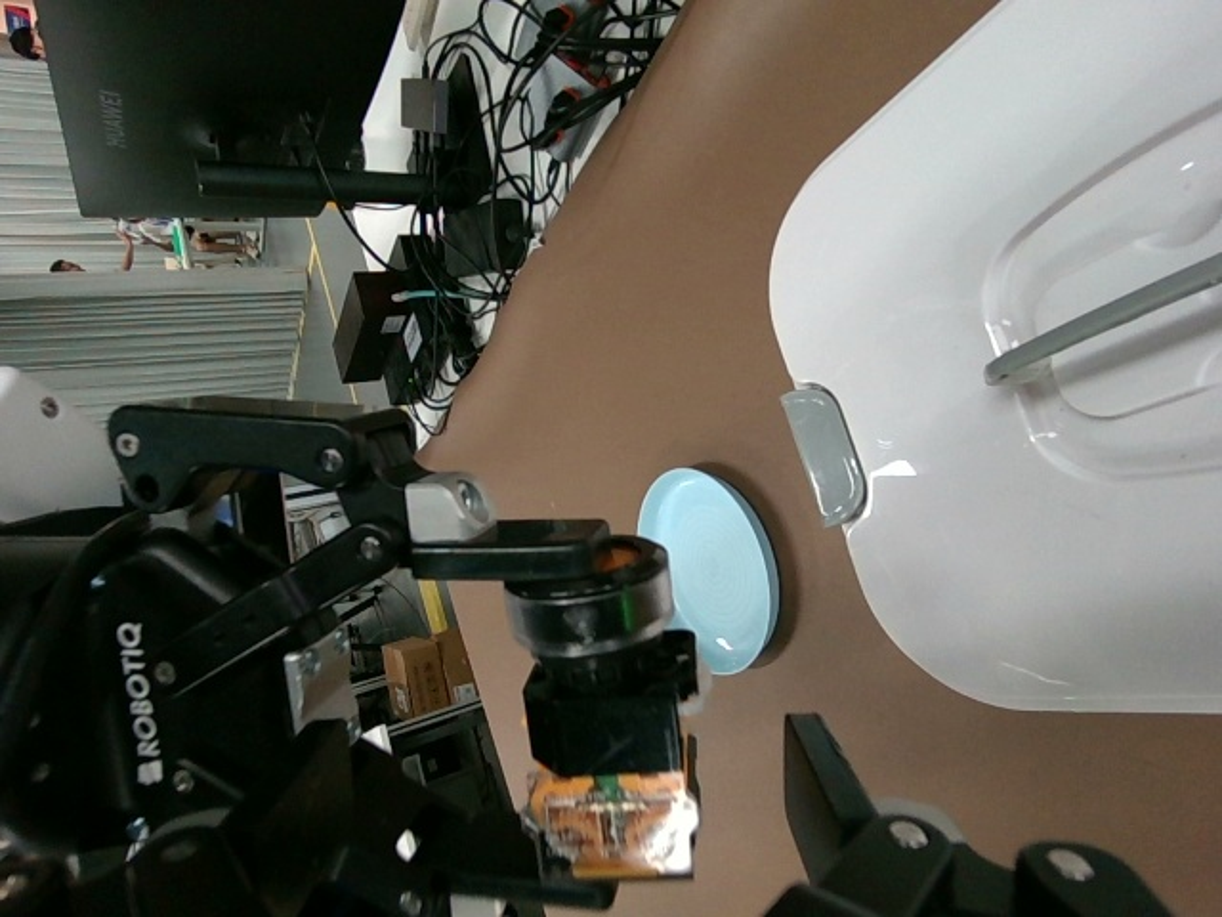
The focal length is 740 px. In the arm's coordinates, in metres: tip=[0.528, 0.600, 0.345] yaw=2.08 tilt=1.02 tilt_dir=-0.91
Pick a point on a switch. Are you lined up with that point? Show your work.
Switch: pixel (608, 738)
Where the gripper would land if lowered vertically: (640, 703)
Offset right in the picture: about -0.004 m
Offset up in the picture: about -0.009 m
Picture right, in the arm's axes = (cos(yaw), sin(yaw)) = (cos(2.08), sin(2.08)) = (-0.487, 0.873)
Picture up, in the arm's axes = (-sin(yaw), cos(yaw)) = (-0.873, -0.487)
Move = offset right * picture right + offset up * picture up = -0.004 * (-0.487, 0.873) + (-0.009) * (-0.873, -0.487) = (0.010, 0.001) m
Goal = tip + move = (0.528, 0.600) + (0.010, 0.001) = (0.538, 0.601) m
Distance to move = sqrt(0.010^2 + 0.001^2) = 0.010 m
Lined up (within 0.02 m)? 0.010 < 0.02, so yes
